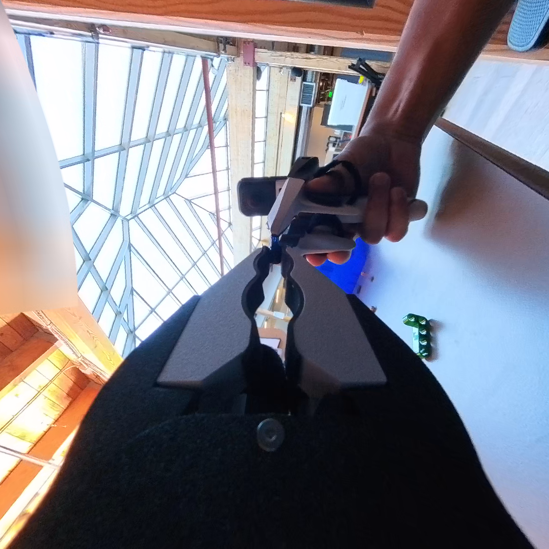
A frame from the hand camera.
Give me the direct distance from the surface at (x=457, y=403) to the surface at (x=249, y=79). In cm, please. ~581.6 centimetres
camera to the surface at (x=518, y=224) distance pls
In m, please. ~0.116 metres
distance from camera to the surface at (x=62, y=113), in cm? ~317.7 centimetres
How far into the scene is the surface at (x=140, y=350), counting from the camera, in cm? ~7.2 centimetres
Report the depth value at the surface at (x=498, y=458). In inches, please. ~3.8 inches
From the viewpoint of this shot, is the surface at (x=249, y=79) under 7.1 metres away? Yep
